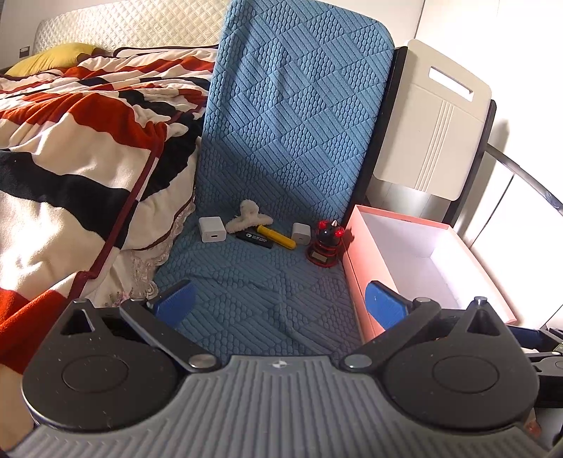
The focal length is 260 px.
(1) i wonder if the white charger cube located at 212,229 is wider than 0.1 metres
A: Yes
B: No
Solution: B
(2) the depth at the red-and-black figurine located at 326,241?
A: 0.09 metres
B: 0.31 metres
C: 0.17 metres
D: 0.55 metres
Solution: D
(3) Give the depth of the blue textured seat cover located at 253,282 relative to the camera.
A: 0.12 metres
B: 0.47 metres
C: 0.24 metres
Solution: B
(4) Determine the distance from the yellow cylinder located at 275,237 to the black flat stick located at 255,240.
A: 0.03 metres
B: 0.05 metres
Solution: B
(5) What is the Euclidean distance between the cream folding board located at 429,119 and the blue textured seat cover located at 253,282?
A: 0.14 metres
B: 0.27 metres
C: 0.53 metres
D: 0.07 metres
Solution: C
(6) Where along the depth axis is the cream folding board located at 429,119, counting from the camera?
A: 0.51 metres
B: 0.97 metres
C: 0.26 metres
Solution: A
(7) Quick one: depth of the yellow cylinder located at 275,237?
A: 1.13 metres
B: 0.58 metres
C: 0.30 metres
Solution: B
